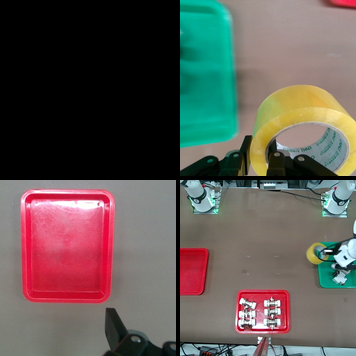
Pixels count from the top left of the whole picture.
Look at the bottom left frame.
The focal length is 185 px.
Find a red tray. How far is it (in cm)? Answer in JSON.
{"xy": [25, 249], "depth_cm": 53.7}
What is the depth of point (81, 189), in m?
0.51
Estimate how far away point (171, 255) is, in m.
0.56
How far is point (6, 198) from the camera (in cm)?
54.8
